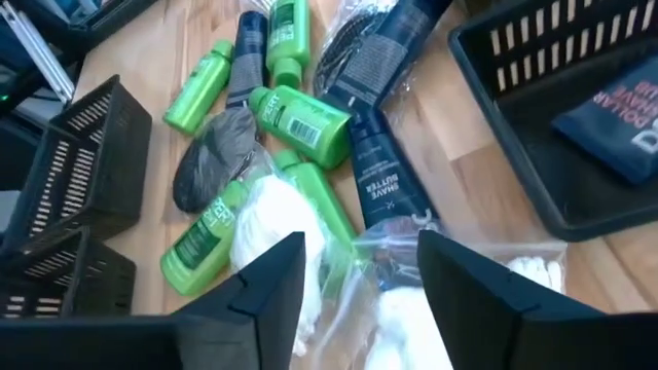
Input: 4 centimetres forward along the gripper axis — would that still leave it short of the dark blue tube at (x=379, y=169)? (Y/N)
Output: Y
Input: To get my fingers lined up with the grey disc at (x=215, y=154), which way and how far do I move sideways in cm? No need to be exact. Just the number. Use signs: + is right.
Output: -11
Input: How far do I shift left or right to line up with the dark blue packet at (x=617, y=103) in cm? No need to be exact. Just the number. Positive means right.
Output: 12
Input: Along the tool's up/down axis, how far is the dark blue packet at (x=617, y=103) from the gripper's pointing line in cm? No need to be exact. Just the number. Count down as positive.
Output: -4
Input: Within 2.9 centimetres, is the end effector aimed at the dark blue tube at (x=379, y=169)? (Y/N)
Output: Y
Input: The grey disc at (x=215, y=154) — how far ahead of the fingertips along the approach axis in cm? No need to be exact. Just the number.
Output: 17
